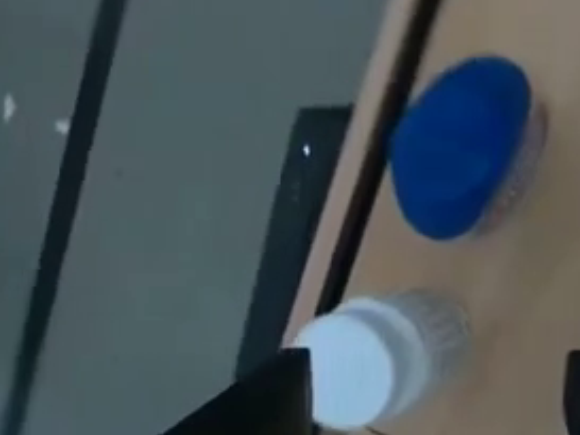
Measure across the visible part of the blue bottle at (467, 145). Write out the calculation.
Actual span ~ 6.6 cm
Edges: (404, 217), (528, 78)
Span in pixels = sqrt((528 - 404)**2 + (217 - 78)**2) = 186 px
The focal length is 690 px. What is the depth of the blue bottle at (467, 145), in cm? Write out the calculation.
Distance = focal length * actual span / span in pixels = 690 * 6.6 / 186 = 24.5 cm
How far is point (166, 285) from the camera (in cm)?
145.3
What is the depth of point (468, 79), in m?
0.234
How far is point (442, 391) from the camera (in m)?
0.334
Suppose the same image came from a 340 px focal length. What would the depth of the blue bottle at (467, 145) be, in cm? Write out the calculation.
Distance = focal length * actual span / span in pixels = 340 * 6.6 / 186 = 12.1 cm
